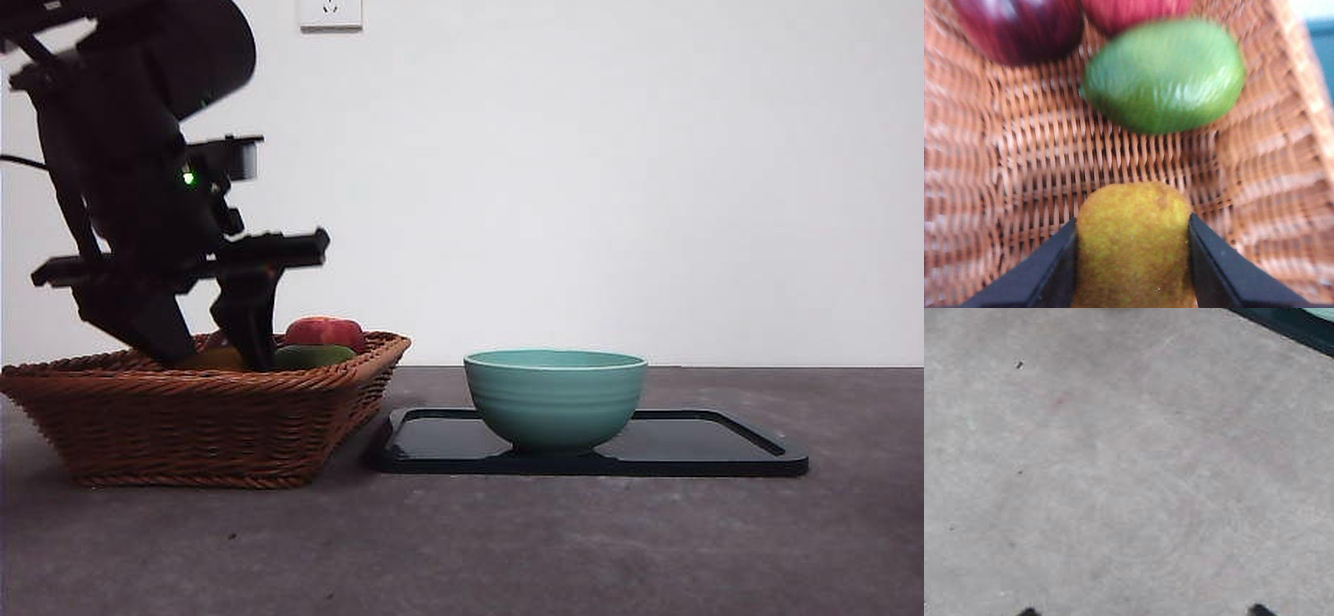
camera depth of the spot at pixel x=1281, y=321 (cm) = 37.0
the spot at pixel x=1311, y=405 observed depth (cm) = 34.5
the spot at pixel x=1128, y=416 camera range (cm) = 37.4
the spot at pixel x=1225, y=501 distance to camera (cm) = 33.3
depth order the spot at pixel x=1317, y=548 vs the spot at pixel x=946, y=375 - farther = spot at pixel x=946, y=375
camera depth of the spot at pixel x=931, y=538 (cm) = 37.6
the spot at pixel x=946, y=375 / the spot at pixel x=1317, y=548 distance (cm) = 25.9
